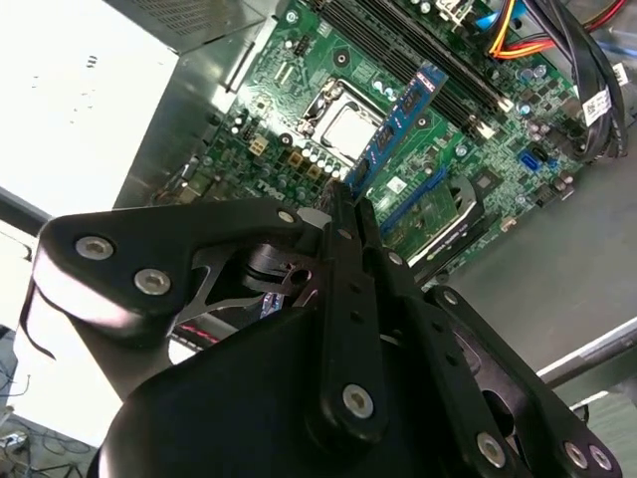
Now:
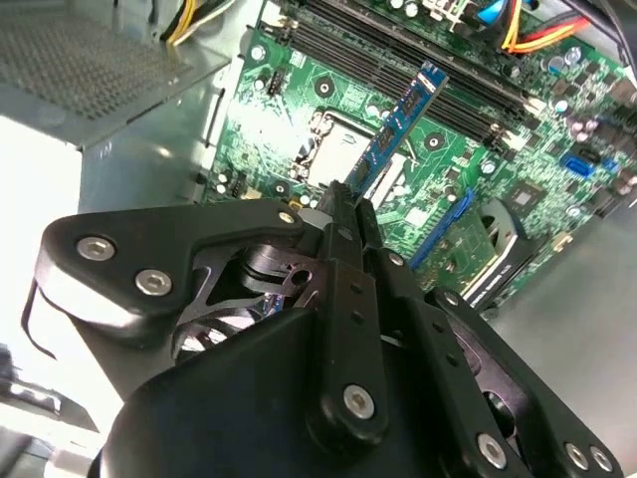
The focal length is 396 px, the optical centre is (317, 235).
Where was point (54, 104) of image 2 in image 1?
[152, 16]
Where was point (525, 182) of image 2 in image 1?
[487, 169]
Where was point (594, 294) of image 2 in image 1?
[525, 264]
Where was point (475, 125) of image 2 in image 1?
[457, 113]
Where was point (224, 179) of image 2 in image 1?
[239, 122]
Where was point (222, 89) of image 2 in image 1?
[252, 42]
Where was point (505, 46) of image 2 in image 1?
[491, 51]
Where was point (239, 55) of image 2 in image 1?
[273, 16]
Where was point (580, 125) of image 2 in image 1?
[536, 128]
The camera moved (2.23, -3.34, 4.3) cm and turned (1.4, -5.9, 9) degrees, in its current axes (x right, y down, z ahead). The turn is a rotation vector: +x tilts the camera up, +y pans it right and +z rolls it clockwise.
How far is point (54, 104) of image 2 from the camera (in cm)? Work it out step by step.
Match in image 1: (152, 16)
Lens distortion: small
With the camera's turn undone = (152, 16) rotated by (-1.4, 5.9, -9) degrees = (170, 61)
Shift in x = 170 - 54 = 116 px
Pixels from centre = 170 - 317 = -147 px
Depth = (focal length × move right - pixels from centre × move ahead) / shift = (396 × 2.23 - (-147) × 4.3) / 116 = (883.08 - (-632.1)) / 116 = 1515.18 / 116 = 13.1 cm
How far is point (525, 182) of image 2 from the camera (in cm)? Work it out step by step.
Match in image 1: (487, 169)
Lens distortion: small
With the camera's turn undone = (487, 169) rotated by (-1.4, 5.9, -9) degrees = (524, 146)
Shift in y = 146 - 182 = -36 px
Pixels from centre = 146 - 235 = -89 px
Depth = (focal length × move down - pixels from centre × move ahead) / shift = (396 × (-3.34) - (-89) × 4.3) / (-36) = (-1322.64 - (-382.7)) / (-36) = -939.94 / (-36) = 26.1 cm
